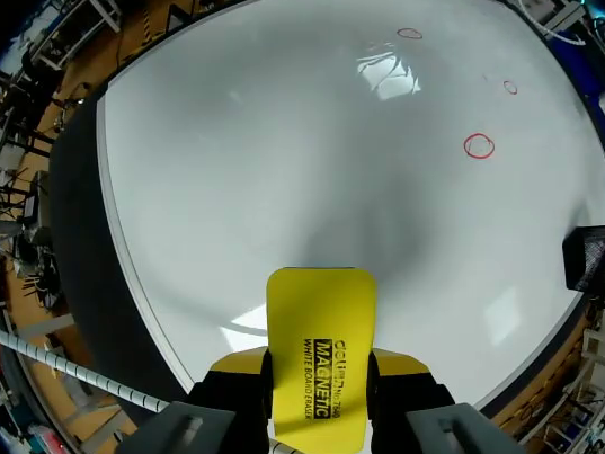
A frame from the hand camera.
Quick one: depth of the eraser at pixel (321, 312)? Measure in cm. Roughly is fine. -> approximately 9 centimetres
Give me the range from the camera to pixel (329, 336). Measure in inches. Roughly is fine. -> approximately 3 inches
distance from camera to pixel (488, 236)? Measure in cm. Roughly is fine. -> approximately 17 centimetres
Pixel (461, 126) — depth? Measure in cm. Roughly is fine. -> approximately 18 centimetres
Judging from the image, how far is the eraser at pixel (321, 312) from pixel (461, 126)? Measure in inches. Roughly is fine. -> approximately 9 inches
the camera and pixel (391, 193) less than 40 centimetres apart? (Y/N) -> Y
